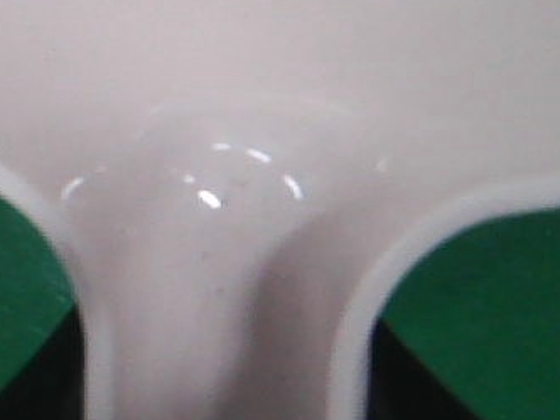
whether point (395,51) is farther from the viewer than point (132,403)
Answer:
yes
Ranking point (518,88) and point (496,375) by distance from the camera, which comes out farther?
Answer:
point (496,375)
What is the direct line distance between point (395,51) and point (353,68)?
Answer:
That's roughly 0.7 cm.
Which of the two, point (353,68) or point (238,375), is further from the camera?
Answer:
Point (353,68) is deeper.
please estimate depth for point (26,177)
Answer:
10.8 cm from the camera.
